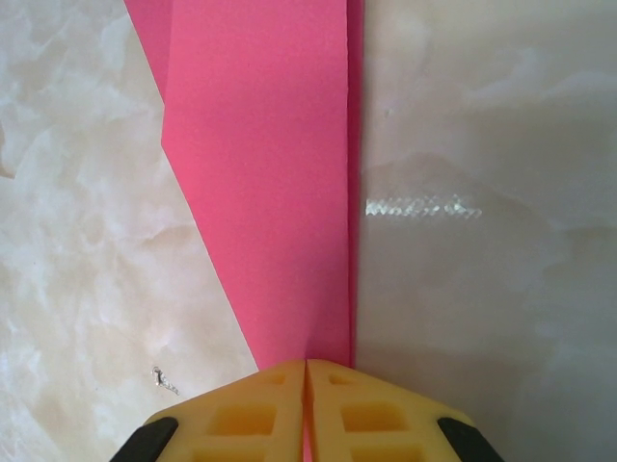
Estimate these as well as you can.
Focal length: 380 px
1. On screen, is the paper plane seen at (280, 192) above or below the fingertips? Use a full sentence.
The paper plane seen at (280, 192) appears above the fingertips in the image.
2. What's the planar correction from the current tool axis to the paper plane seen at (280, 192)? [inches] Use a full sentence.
The alignment correction needed for the paper plane seen at (280, 192) in the gripper frame is 0.3 in left and 1.7 in up.
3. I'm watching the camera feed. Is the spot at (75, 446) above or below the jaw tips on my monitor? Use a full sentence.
In the shot, the spot at (75, 446) is below the jaw tips.
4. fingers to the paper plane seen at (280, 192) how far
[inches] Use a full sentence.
Measured from the fingertips, the paper plane seen at (280, 192) is 1.8 in away.
